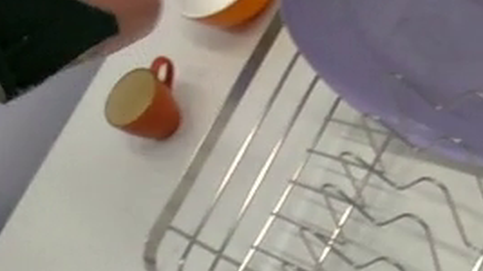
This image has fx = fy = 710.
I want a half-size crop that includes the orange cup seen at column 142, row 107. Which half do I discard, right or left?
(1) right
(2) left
1
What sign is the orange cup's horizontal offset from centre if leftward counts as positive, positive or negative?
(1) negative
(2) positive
2
